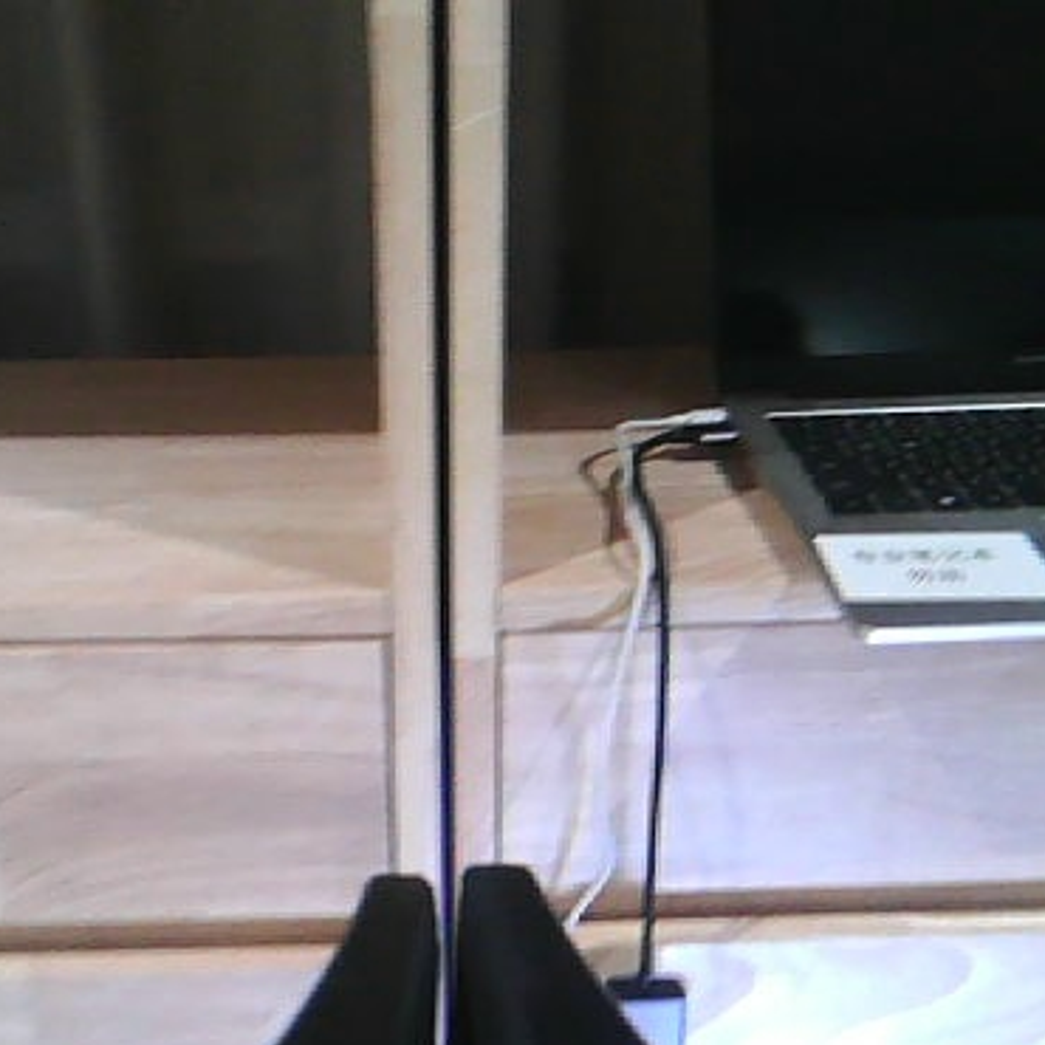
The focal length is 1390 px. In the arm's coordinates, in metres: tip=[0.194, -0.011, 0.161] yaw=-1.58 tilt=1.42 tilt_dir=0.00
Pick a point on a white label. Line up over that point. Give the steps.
White label: at (879, 566)
Going straight down, the gripper lands: below the image
Offset right in the image: about 0.163 m
Offset up in the image: about 0.368 m
Image right, in the arm's axes = (cos(yaw), sin(yaw)) = (cos(-1.58), sin(-1.58)) = (-0.009, -1.000)
Image up, in the arm's axes = (-sin(yaw), cos(yaw)) = (1.000, -0.009)
Move = offset right * image right + offset up * image up = 0.163 * (-0.009, -1.000) + 0.368 * (1.000, -0.009) = (0.367, -0.166) m
Goal = tip + move = (0.194, -0.011) + (0.367, -0.166) = (0.561, -0.177) m
Length of the move = sqrt(0.367^2 + (-0.166)^2) = 0.403 m
Lined up before the move (within 0.02 m)? 0.403 >= 0.02, so no
